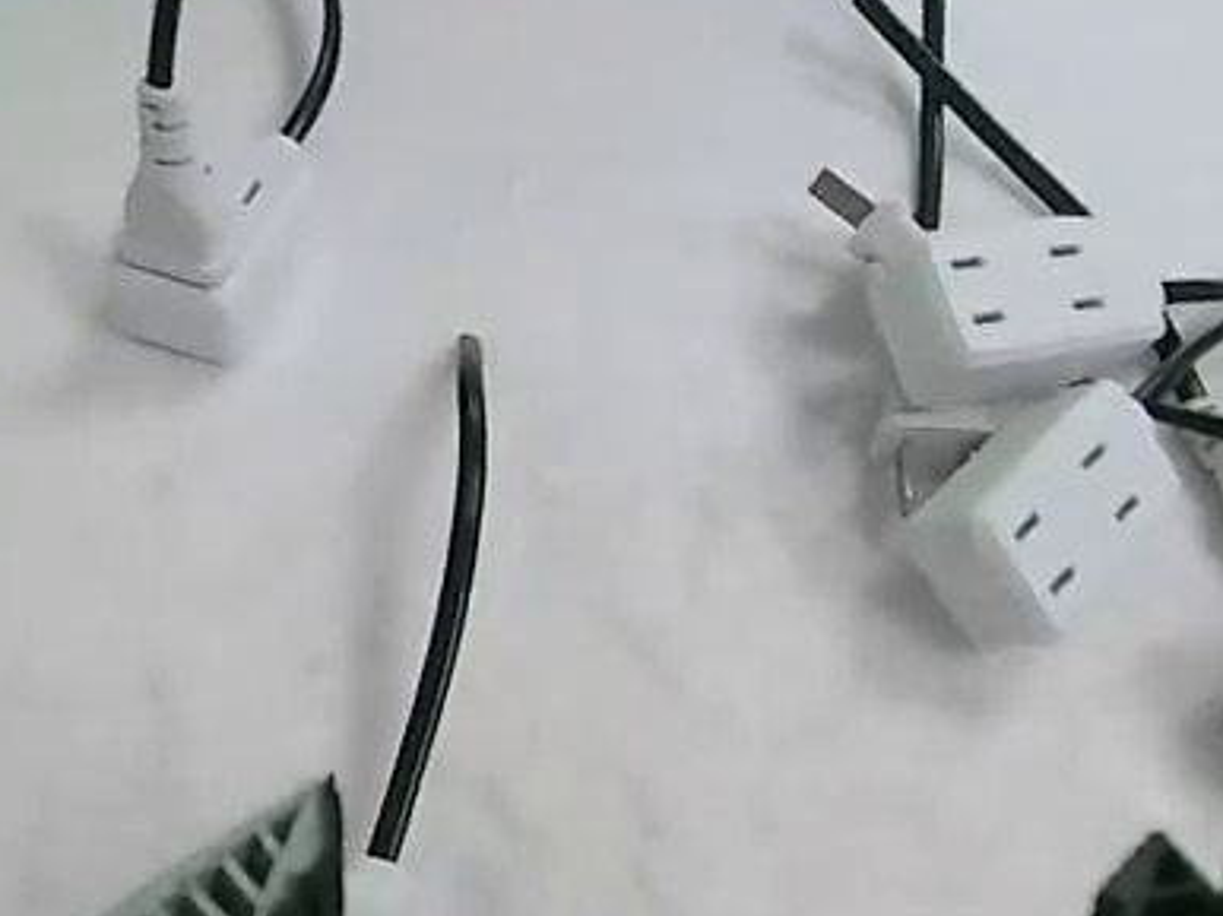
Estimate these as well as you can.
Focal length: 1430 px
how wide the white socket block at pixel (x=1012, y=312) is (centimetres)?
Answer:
3 cm
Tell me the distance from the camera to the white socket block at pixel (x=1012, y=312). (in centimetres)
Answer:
26 cm
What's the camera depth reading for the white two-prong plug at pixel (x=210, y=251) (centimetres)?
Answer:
28 cm
